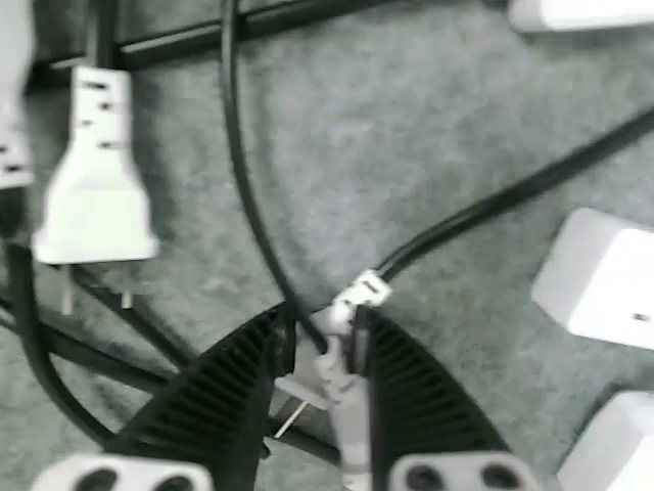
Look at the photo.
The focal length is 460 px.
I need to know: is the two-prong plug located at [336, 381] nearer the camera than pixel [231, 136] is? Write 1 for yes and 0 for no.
0
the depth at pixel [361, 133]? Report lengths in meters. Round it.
~0.13 meters.
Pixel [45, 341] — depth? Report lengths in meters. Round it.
~0.13 meters.
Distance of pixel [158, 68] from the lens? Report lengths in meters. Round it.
~0.12 meters.
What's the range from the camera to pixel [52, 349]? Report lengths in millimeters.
~132 millimeters.
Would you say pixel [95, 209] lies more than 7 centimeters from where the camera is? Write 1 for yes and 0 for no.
1
